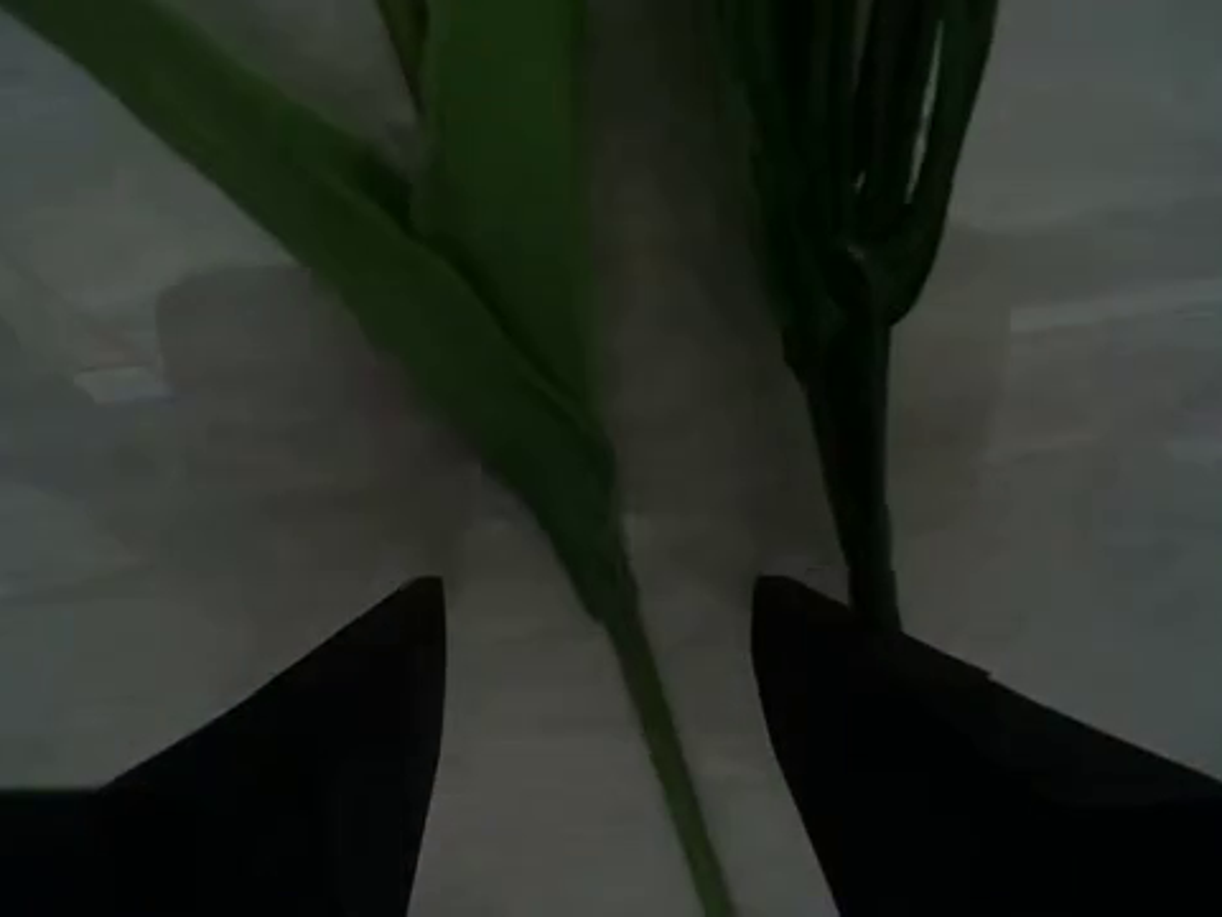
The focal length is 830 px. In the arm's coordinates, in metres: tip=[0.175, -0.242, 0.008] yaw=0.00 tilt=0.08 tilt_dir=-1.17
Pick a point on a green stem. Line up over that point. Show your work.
Green stem: at (574, 485)
Spot straight below the gripper: (600, 593)
Gap right in the image ≈ -0.004 m
Gap up in the image ≈ 0.017 m
Image right, in the arm's axes = (cos(yaw), sin(yaw)) = (cos(0.00), sin(0.00)) = (1.000, 0.000)
Image up, in the arm's axes = (-sin(yaw), cos(yaw)) = (0.000, 1.000)
Move = gap right × image right + gap up × image up = -0.004 × (1.000, 0.000) + 0.017 × (0.000, 1.000) = (-0.004, 0.017) m
New position = tip + move = (0.175, -0.242) + (-0.004, 0.017) = (0.171, -0.225) m
Distance to move = √((-0.004)² + 0.017²) = 0.017 m
Lined up to begin with (within 0.02 m)? 0.017 < 0.02, so yes
